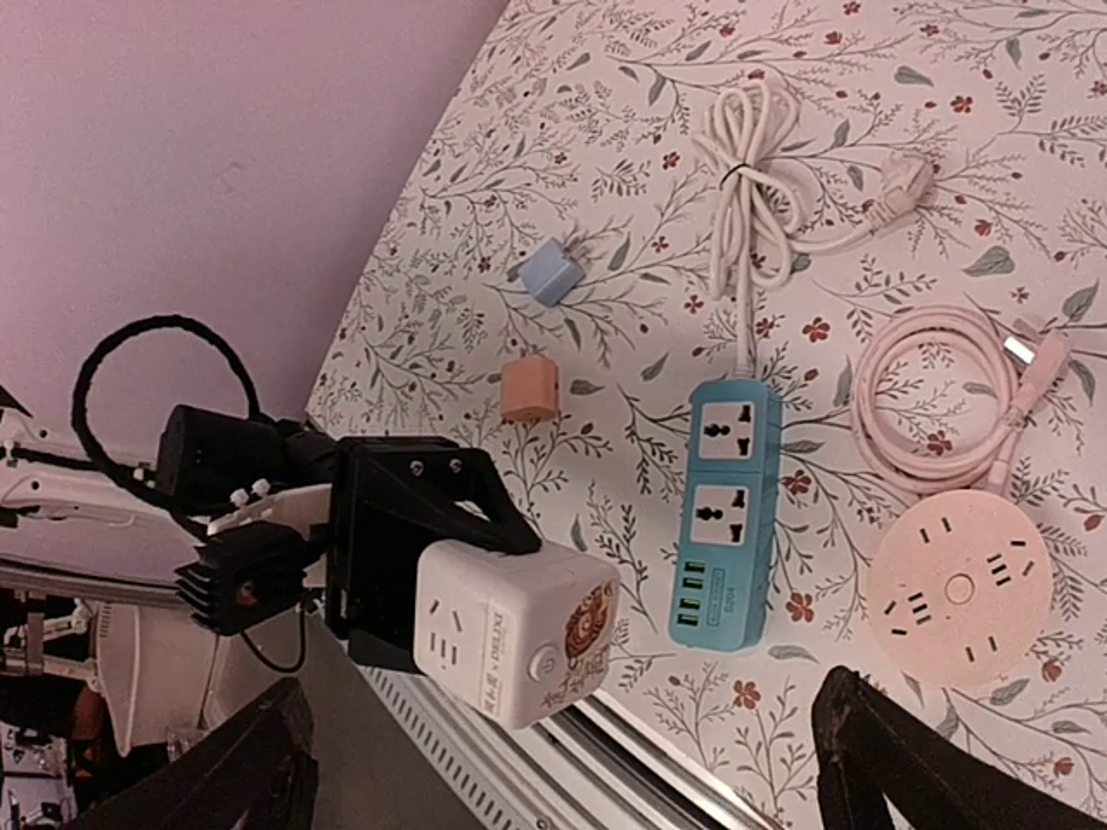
Prompt: Ranking the objects by how close they appear to the image's bottom edge, closest first, does the pink cube socket seen at (528, 388) rank above the teal power strip seen at (723, 552)?
Response: no

Prompt: If a flashlight at the pink cube socket seen at (528, 388) were aimed straight at the teal power strip seen at (723, 552), which way across the photo would its beam point, left or right?
Response: right

Prompt: Which of the teal power strip seen at (723, 552) or the pink cube socket seen at (528, 388) leaves more empty space between itself and the bottom of the image?
Response: the pink cube socket

Prompt: Which side of the teal power strip seen at (723, 552), left or right in the image, would need padding to protect it from a sideways knock against the pink cube socket seen at (528, 388)?
Response: left

